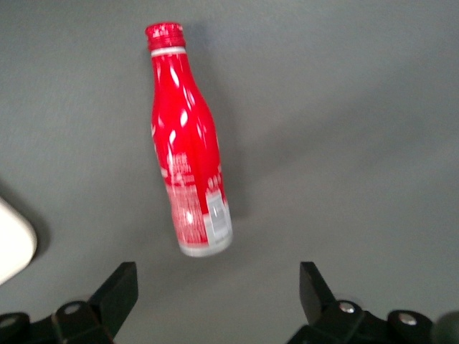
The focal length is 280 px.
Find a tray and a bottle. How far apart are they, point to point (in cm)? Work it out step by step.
Tray: at (10, 243), depth ≈ 24.7 cm
Bottle: at (185, 173), depth ≈ 20.9 cm
Offset across the image ≈ 17.7 cm
Depth offset = 24.7 - 20.9 = 3.8 cm
Straight-line distance = sqrt(offset across the image^2 + depth offset^2) = sqrt(17.7^2 + 3.8^2) = 18.1 cm
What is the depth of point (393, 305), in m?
0.336
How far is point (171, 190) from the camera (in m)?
0.220
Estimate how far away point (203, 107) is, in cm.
20.8
